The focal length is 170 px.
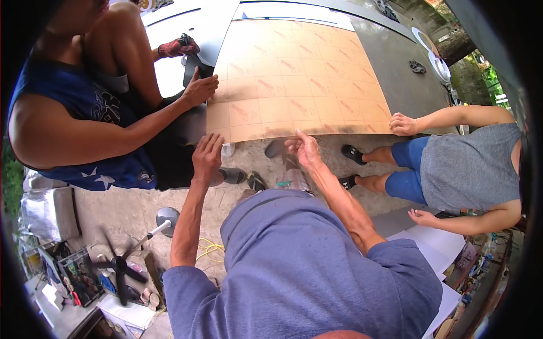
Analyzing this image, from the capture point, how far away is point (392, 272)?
0.573 ft

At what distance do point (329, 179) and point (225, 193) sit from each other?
102.8cm

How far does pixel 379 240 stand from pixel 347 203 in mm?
151

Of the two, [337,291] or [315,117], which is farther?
[315,117]

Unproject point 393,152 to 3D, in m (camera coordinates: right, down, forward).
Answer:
(0.741, -0.130, 0.819)

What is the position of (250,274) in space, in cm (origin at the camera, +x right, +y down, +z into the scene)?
(-2.7, 16.4, 25.2)

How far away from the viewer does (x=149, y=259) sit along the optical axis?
1195 millimetres

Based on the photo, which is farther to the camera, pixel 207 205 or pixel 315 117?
pixel 207 205

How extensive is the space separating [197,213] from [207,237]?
1008 millimetres

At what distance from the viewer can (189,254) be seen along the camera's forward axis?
380 mm

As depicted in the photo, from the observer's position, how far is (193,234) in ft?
1.35

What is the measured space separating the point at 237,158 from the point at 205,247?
79.2cm

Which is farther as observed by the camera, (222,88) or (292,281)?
(222,88)

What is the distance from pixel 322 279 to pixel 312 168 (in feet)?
1.15

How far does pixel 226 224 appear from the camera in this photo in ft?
1.59

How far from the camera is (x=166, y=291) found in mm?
233

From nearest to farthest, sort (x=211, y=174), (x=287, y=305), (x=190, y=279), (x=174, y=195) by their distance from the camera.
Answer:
(x=287, y=305) < (x=190, y=279) < (x=211, y=174) < (x=174, y=195)

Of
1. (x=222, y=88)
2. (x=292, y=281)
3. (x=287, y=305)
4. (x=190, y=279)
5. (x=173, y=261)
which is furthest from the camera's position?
(x=222, y=88)

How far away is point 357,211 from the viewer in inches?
15.72

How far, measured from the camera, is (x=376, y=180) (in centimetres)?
99.3

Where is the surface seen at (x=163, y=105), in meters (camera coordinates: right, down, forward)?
(-0.332, -0.223, 0.452)

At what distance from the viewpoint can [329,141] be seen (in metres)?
1.38

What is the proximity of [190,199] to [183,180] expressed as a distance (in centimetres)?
21.7
